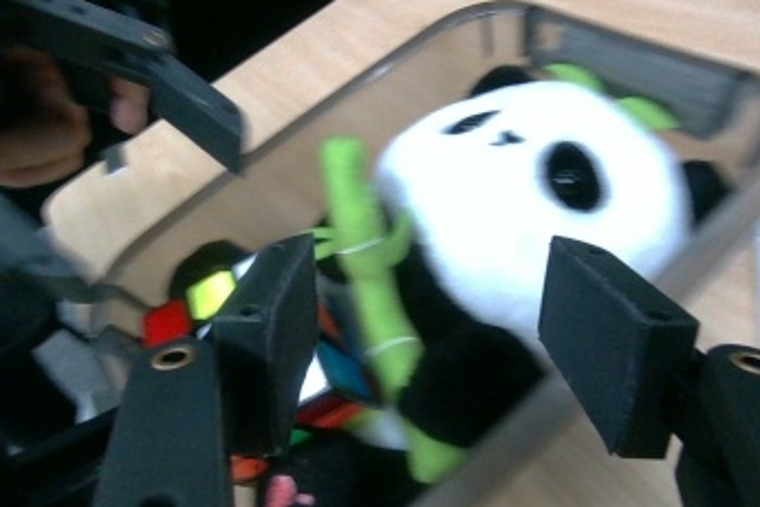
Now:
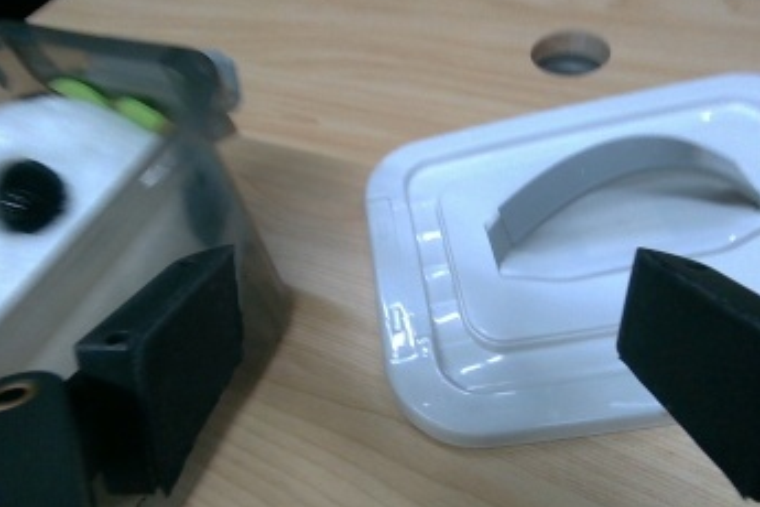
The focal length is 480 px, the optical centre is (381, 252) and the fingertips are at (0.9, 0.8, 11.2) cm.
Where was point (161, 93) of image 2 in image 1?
[687, 102]
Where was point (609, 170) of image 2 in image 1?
out of view
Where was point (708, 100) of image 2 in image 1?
out of view
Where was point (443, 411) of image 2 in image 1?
out of view
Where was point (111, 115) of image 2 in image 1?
[619, 110]
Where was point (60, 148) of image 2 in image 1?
[601, 136]
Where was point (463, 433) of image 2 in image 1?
out of view
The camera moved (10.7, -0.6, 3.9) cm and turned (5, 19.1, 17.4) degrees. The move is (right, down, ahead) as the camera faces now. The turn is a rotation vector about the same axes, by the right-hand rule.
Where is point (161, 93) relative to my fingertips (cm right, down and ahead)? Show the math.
Same point in image 1: (687, 102)
Lens distortion: small
Corrected for the turn = (687, 102) rotated by (-5, -19.1, -17.4) degrees = (451, 112)
Shift in x = 451 - 161 = 290 px
Pixels from centre = 451 - 381 = 70 px
Depth = (focal length * move right - pixels from centre * move ahead) / shift = (480 * 10.7 - 70 * 3.9) / 290 = (5136 - 273) / 290 = 4863 / 290 = 16.8 cm
Right of the camera = (x - centre x) * depth / focal length = (161 - 381) * 16.8 / 480 = -7.7 cm
Down from the camera = (y - centre y) * depth / focal length = (93 - 252) * 16.8 / 480 = -5.6 cm
From the fingertips = (right, down, depth) - fingertips = (-7.7, -5.6, 16.8) - (0.9, 0.8, 11.2) = (-8.6, -6.4, 5.6) cm
If I closed now, would that point be between the fingertips? no
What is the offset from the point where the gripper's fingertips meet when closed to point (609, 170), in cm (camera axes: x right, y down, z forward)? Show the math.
Same point in image 1: out of view, so can't triangulate
Depth by eye ≈ 19.6 cm
Right of the camera = (x - centre x) * depth / focal length = (609 - 381) * 19.6 / 480 = 9.3 cm
Down from the camera = (y - centre y) * depth / focal length = (170 - 252) * 19.6 / 480 = -3.3 cm
From the fingertips = (right, down, depth) - fingertips = (9.3, -3.3, 19.6) - (0.9, 0.8, 11.2) = (8.4, -4.1, 8.4) cm
If I closed now, would that point be between the fingertips? no
